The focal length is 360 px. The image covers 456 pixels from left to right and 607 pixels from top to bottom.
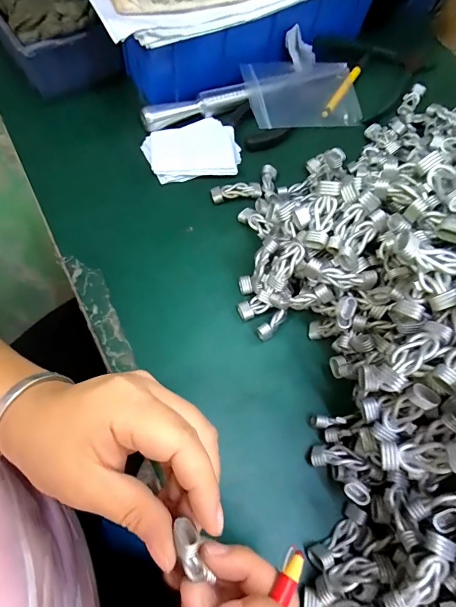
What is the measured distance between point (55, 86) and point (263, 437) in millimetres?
388

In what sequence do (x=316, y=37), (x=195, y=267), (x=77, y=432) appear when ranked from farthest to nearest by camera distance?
(x=316, y=37)
(x=195, y=267)
(x=77, y=432)

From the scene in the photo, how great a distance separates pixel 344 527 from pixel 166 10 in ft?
1.298

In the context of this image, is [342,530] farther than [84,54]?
No

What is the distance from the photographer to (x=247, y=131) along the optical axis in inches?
14.08

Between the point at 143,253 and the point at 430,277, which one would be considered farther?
the point at 143,253

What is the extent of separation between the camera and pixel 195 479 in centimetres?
16.1

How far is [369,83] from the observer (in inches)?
15.79

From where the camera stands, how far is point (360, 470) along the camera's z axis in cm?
23.3

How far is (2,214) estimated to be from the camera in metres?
1.194

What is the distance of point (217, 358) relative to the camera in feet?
0.908

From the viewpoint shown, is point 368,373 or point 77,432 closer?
point 77,432

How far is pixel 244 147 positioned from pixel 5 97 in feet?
0.847

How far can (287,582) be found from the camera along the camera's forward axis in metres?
0.175

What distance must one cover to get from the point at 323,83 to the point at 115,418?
0.399 metres

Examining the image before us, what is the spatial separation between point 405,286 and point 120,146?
0.953 feet

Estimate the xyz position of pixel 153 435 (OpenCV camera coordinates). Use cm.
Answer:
(-3.3, 5.8, 16.0)

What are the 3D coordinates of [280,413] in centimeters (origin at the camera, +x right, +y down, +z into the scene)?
(3.8, 8.1, 26.6)

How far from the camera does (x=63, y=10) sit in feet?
1.039

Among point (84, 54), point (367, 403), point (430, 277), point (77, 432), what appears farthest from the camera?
point (84, 54)

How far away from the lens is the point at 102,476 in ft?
0.549

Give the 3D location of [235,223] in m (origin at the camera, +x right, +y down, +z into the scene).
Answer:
(0.007, -0.071, 0.323)

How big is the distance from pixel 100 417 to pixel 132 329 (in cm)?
12.4
